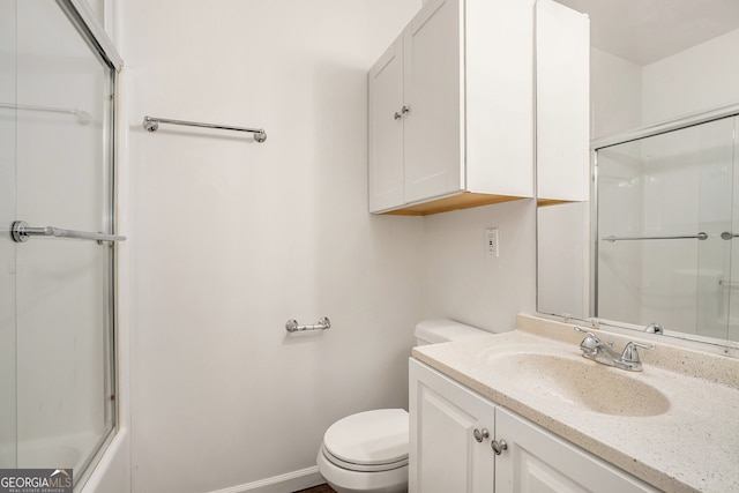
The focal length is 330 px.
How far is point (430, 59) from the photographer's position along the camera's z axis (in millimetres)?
1218

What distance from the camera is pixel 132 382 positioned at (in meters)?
1.35

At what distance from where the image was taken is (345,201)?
1715 mm

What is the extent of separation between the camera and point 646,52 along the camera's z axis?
99 cm

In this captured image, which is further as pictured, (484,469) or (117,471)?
(117,471)

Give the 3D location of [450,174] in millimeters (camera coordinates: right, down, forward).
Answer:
(277, -243, 1110)

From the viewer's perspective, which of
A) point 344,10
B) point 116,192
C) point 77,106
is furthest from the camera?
point 344,10

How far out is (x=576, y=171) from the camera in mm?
1163

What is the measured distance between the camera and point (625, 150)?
103 centimetres

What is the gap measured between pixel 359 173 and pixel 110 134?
42.4 inches

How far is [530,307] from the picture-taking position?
128 cm

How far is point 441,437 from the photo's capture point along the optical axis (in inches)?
35.9

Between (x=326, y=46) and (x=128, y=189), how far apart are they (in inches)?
45.3

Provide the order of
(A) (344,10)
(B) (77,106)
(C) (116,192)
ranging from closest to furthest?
(B) (77,106), (C) (116,192), (A) (344,10)

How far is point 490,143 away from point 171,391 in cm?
163

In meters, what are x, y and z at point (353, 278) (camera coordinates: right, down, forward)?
(-0.08, 0.17, 1.74)

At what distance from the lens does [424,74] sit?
1253mm

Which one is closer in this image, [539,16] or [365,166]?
[539,16]

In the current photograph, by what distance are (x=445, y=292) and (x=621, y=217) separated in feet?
2.84

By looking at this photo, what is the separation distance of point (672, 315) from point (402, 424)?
101 centimetres

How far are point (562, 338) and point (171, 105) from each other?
1.81 metres

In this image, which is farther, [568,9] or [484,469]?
[568,9]

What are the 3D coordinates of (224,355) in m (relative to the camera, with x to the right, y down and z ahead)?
(-0.66, 0.49, 1.48)
